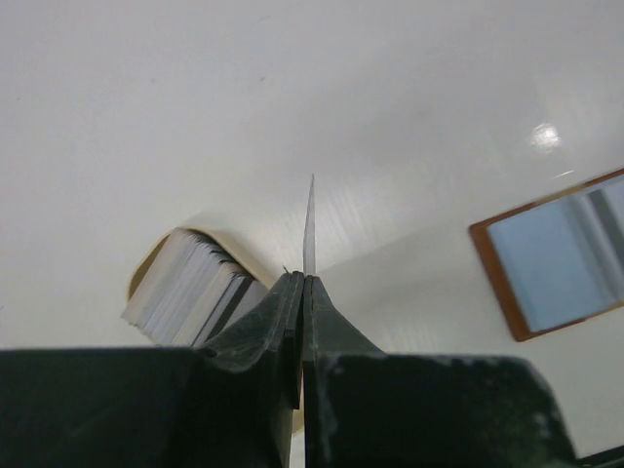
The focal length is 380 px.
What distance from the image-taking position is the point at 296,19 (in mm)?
357

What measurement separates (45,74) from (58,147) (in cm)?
7.9

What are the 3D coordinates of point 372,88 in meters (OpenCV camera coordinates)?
(0.051, -0.135, 0.344)

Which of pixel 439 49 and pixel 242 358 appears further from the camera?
pixel 439 49

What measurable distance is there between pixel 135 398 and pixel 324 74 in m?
0.36

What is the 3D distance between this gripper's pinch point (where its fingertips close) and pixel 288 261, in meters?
0.20

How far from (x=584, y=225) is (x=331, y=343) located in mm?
315

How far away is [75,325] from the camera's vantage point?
0.37m

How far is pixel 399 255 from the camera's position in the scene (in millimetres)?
332

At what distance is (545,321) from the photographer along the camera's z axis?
0.31 meters

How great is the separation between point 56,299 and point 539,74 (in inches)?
19.46

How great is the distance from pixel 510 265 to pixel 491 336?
2.42 inches

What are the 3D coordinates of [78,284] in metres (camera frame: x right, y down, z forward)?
(-0.232, 0.045, 0.369)

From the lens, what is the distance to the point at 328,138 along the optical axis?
346 millimetres

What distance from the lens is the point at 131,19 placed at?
37.9 centimetres

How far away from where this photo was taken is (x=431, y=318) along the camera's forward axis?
32.5cm

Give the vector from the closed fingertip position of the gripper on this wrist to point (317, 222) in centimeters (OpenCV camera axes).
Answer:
(0.6, -3.0, 19.3)

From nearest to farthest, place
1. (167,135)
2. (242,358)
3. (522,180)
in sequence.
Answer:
(242,358) → (522,180) → (167,135)

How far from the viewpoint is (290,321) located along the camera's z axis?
3.87 inches

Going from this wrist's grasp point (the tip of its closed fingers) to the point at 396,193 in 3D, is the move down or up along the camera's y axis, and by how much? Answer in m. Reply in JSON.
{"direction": "up", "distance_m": 0.055}

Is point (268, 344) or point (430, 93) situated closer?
point (268, 344)

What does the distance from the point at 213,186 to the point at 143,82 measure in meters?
0.13

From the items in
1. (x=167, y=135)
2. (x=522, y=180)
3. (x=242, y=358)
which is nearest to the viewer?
(x=242, y=358)

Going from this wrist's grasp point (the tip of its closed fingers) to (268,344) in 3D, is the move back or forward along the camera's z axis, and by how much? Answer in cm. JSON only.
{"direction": "back", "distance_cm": 6.9}

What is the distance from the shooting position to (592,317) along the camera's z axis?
1.010 ft

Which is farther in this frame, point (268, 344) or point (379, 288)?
point (379, 288)

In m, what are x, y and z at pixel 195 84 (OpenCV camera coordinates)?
(-0.117, -0.148, 0.366)
